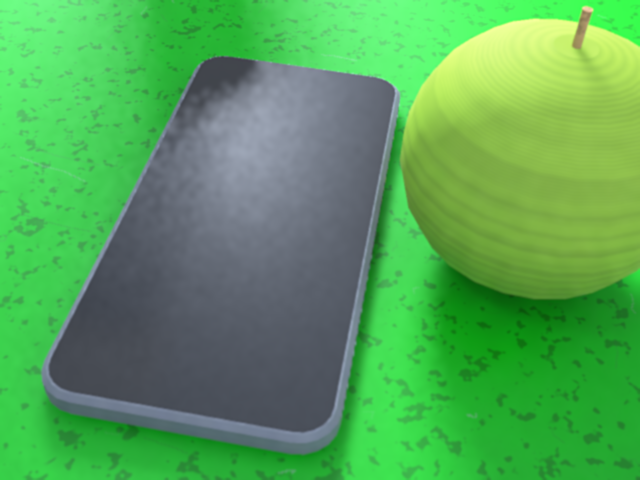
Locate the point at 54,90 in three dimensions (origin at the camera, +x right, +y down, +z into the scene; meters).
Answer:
(-0.097, -0.055, 0.304)

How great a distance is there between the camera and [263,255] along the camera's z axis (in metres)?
0.238

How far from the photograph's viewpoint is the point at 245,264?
23.5 cm

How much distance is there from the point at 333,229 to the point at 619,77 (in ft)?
0.296

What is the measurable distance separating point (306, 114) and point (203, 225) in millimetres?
65

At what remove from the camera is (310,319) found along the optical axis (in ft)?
0.729

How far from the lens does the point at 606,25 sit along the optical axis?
0.358m

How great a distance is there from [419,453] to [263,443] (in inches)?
1.51

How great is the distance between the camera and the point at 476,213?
0.204 metres

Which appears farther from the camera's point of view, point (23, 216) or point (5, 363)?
point (23, 216)

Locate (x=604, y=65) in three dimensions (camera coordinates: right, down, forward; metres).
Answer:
(0.069, -0.042, 0.202)

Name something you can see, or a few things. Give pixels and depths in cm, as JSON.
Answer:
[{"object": "phone", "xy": [237, 262], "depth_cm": 23.6}]

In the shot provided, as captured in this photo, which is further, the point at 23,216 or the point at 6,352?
the point at 23,216

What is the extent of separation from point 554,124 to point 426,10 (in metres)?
0.181

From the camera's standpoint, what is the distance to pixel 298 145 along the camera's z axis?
0.903ft

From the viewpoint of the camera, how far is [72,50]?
0.324 meters

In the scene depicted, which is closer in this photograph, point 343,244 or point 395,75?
point 343,244

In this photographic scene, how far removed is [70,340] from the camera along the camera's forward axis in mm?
213
